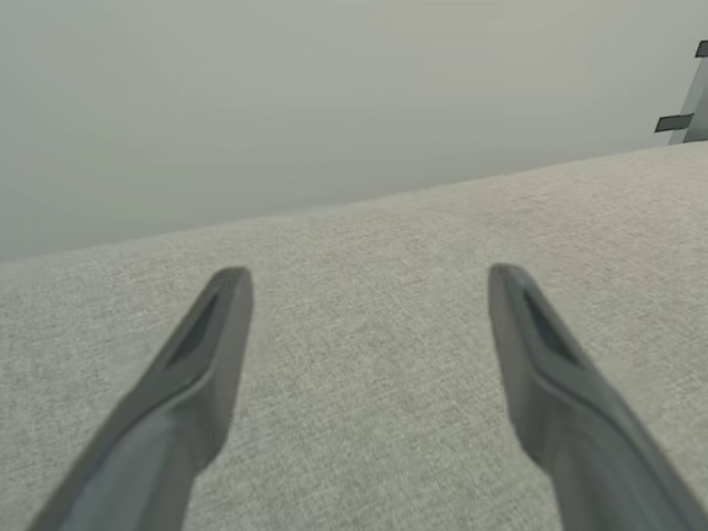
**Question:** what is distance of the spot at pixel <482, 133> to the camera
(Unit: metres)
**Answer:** 0.63 m

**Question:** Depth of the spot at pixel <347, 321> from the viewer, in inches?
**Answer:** 9 in

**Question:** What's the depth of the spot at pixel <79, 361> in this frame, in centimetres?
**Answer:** 20 cm

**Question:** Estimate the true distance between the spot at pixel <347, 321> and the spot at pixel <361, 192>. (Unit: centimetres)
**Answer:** 38 cm

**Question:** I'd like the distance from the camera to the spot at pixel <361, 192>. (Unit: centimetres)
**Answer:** 60 cm

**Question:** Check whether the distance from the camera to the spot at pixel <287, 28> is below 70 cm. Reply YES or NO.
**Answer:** YES

